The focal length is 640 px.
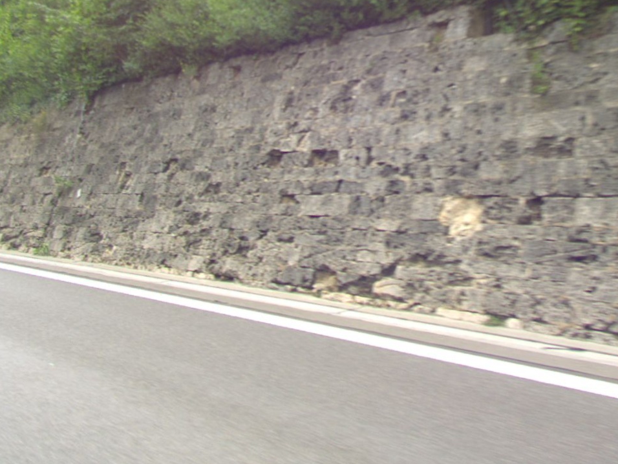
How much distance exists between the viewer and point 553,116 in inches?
273

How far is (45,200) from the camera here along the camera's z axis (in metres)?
16.3

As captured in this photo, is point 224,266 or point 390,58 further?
point 224,266

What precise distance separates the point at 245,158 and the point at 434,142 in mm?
3964

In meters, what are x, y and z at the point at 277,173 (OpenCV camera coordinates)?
(-0.48, -0.89, 10.20)

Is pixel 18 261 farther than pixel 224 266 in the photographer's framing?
Yes

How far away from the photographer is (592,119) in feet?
21.6

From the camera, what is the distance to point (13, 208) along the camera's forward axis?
697 inches

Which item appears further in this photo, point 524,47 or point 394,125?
point 394,125

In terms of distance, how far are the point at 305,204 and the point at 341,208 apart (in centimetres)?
79

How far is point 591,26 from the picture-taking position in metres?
6.99

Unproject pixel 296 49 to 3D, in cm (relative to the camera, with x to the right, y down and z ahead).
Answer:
(-21, -304, 1096)

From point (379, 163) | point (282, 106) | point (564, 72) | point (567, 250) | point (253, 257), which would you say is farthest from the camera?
point (282, 106)

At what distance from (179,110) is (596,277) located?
367 inches

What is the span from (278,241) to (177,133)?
437cm

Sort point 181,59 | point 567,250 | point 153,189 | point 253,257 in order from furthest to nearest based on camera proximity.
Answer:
point 181,59 > point 153,189 > point 253,257 > point 567,250

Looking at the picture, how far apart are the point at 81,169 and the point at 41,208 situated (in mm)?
1686

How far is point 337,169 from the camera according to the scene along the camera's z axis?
30.2ft

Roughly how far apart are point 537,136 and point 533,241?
1211 mm

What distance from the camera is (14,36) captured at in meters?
24.3

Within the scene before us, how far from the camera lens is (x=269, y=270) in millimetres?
9620

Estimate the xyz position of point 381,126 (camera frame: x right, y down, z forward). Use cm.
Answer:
(102, -143, 884)

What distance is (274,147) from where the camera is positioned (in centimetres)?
1054
